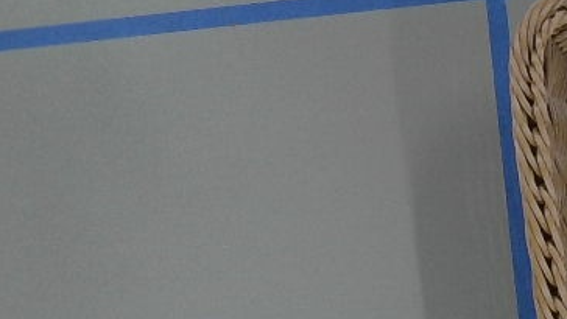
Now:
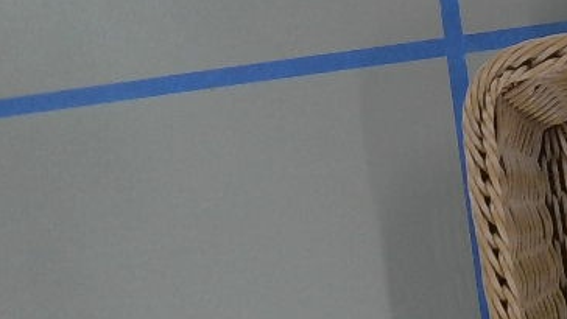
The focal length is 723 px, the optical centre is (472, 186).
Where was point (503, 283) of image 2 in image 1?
[548, 240]
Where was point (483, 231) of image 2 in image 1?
[529, 182]
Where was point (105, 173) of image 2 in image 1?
[117, 114]
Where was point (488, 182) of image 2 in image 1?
[535, 131]
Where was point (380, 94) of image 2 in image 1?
[414, 37]
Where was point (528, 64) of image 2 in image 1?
out of view
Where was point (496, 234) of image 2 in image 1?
[542, 187]
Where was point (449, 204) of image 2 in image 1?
[484, 157]
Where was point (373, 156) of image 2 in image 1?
[404, 104]
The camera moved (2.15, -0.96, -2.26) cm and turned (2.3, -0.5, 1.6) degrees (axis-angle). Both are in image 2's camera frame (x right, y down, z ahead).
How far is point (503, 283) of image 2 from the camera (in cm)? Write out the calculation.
Match in image 1: (548, 240)
Lens distortion: small
With the camera's turn undone = (548, 240) rotated by (-2.3, 0.5, -1.6) degrees = (557, 267)
Disparity in x = 557 - 503 = 54 px
Pixels from centre = 557 - 472 = 85 px
Depth = (focal length * move right - pixels from centre * move ahead) / disparity = (723 * 2.15 - 85 * (-2.26)) / 54 = (1554.45 - (-192.1)) / 54 = 1746.55 / 54 = 32.3 cm
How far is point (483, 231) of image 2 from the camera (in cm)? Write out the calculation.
Match in image 1: (529, 182)
Lens distortion: small
With the camera's turn undone = (529, 182) rotated by (-2.3, 0.5, -1.6) degrees = (536, 209)
Disparity in x = 536 - 483 = 53 px
Pixels from centre = 536 - 472 = 64 px
Depth = (focal length * move right - pixels from centre * move ahead) / disparity = (723 * 2.15 - 64 * (-2.26)) / 53 = (1554.45 - (-144.64)) / 53 = 1699.09 / 53 = 32.1 cm
